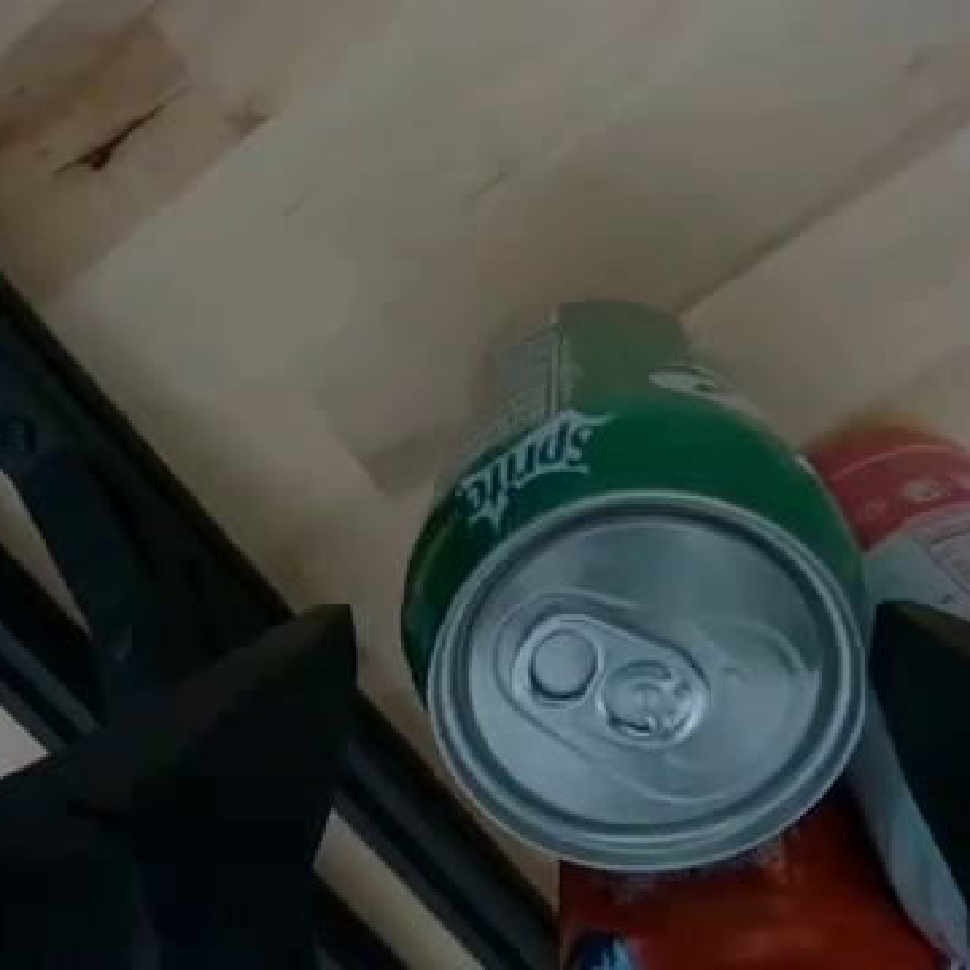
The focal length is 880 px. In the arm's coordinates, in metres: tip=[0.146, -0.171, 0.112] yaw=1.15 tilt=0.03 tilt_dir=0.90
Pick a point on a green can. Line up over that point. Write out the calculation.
Green can: at (642, 607)
Where the gripper would land: (607, 645)
Offset right in the image ~ 0.004 m
Offset up in the image ~ 0.005 m
Image right, in the arm's axes = (cos(yaw), sin(yaw)) = (cos(1.15), sin(1.15)) = (0.408, 0.913)
Image up, in the arm's axes = (-sin(yaw), cos(yaw)) = (-0.913, 0.408)
Move = offset right * image right + offset up * image up = 0.004 * (0.408, 0.913) + 0.005 * (-0.913, 0.408) = (-0.003, 0.006) m
Target = tip + move = (0.146, -0.171) + (-0.003, 0.006) = (0.143, -0.165) m
Length of the move = sqrt((-0.003)**2 + 0.006**2) = 0.007 m
Lined up before moving (within 0.02 m)? 0.007 < 0.02, so yes
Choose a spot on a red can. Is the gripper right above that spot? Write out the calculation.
Red can: at (739, 903)
Where the gripper would land: (607, 645)
Offset right in the image ~ 0.024 m
Offset up in the image ~ -0.053 m
Image right, in the arm's axes = (cos(yaw), sin(yaw)) = (cos(1.15), sin(1.15)) = (0.408, 0.913)
Image up, in the arm's axes = (-sin(yaw), cos(yaw)) = (-0.913, 0.408)
Move = offset right * image right + offset up * image up = 0.024 * (0.408, 0.913) + (-0.053) * (-0.913, 0.408) = (0.058, 0.000) m
Target = tip + move = (0.146, -0.171) + (0.058, 0.000) = (0.204, -0.171) m
Length of the move = sqrt(0.058**2 + 0.000**2) = 0.058 m
Lined up (within 0.02 m)? 0.058 >= 0.02, so no
